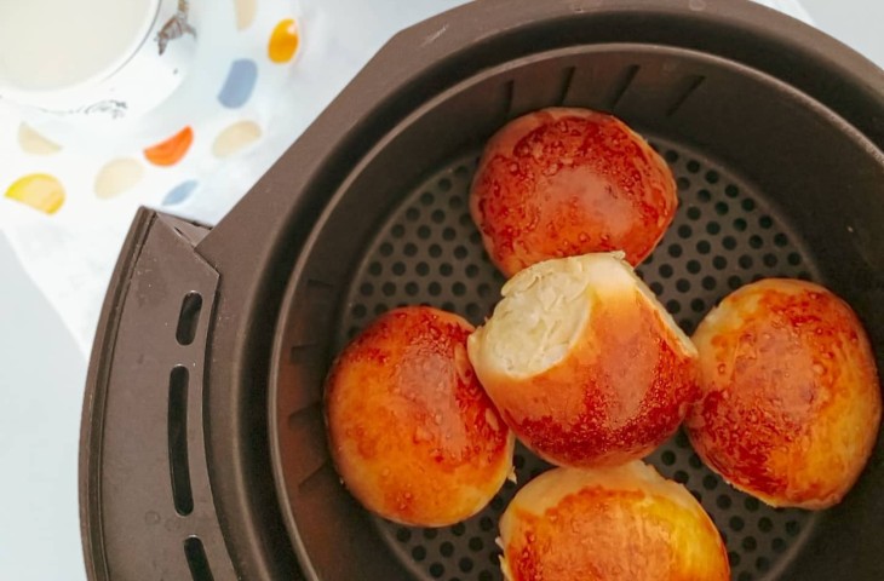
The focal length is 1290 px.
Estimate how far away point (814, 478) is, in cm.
39.5
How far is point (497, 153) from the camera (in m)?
0.418
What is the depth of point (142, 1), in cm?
44.2
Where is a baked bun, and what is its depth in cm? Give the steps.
Position in the image: (586, 362)
Edges: (501, 301), (676, 427)
Size in pixels = sqrt((676 - 501)^2 + (427 - 301)^2) = 216 px
Physical size ≈ 6.3 cm
Depth = focal length * physical size / size in pixels = 1290 * 6.3 / 216 = 37.6 cm
